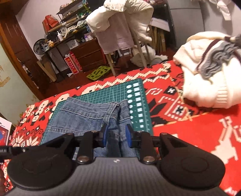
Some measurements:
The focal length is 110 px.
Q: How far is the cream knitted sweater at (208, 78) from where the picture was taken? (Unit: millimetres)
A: Maybe 138 millimetres.
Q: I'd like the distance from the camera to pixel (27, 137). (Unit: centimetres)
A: About 29.5 centimetres.
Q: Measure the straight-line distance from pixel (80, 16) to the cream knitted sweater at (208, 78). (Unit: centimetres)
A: My estimate is 199.2 centimetres.
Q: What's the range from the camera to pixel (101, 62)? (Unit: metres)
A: I'd estimate 1.664 metres.
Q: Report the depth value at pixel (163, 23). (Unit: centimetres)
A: It's roughly 110.6 centimetres from the lens.
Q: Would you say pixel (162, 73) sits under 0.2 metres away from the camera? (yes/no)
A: No.
